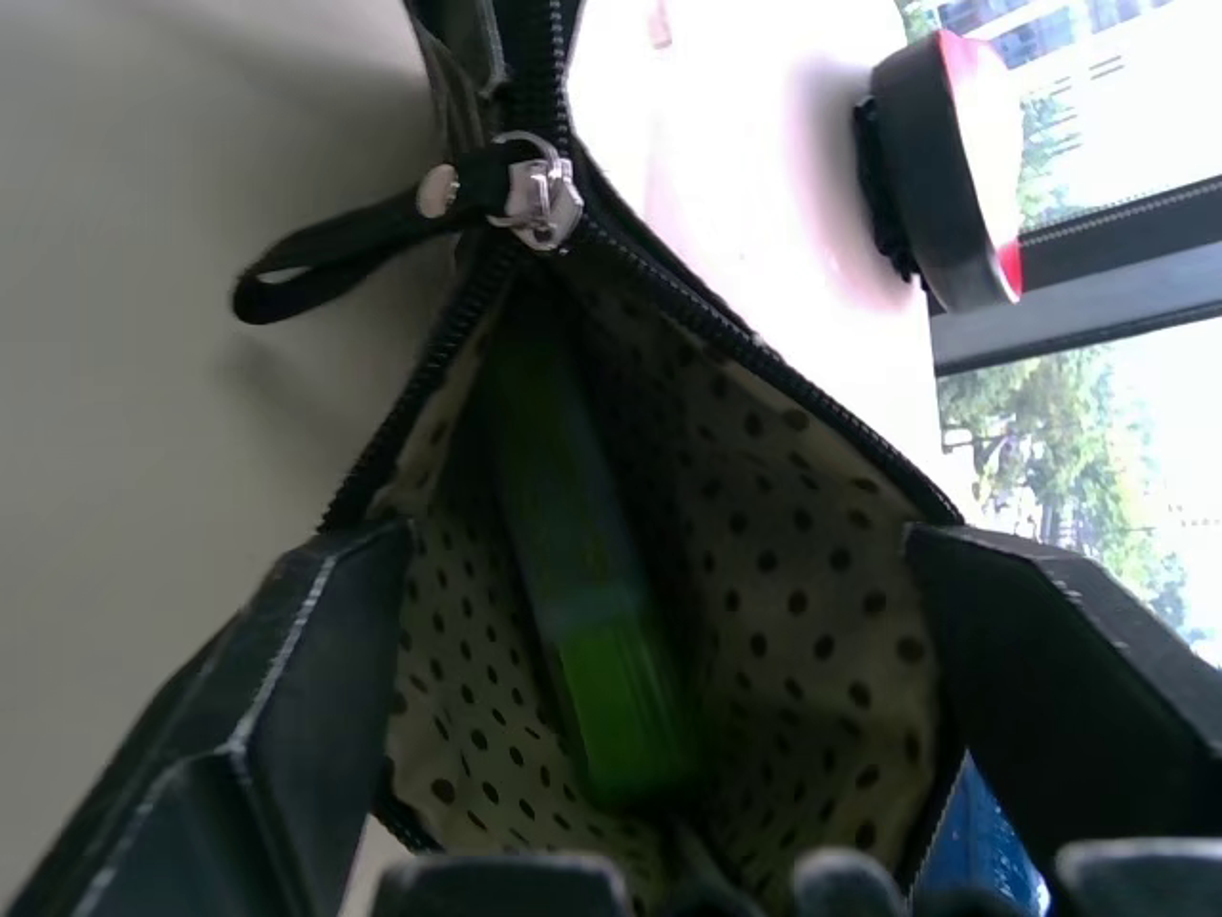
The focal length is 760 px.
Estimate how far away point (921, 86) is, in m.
0.44
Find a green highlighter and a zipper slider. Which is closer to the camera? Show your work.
Green highlighter: at (631, 717), depth ≈ 14.2 cm
Zipper slider: at (545, 205), depth ≈ 9.7 cm
Compare the depths: 9.7 < 14.2
Closer: zipper slider
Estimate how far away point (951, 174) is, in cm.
44.7
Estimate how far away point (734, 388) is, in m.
0.11
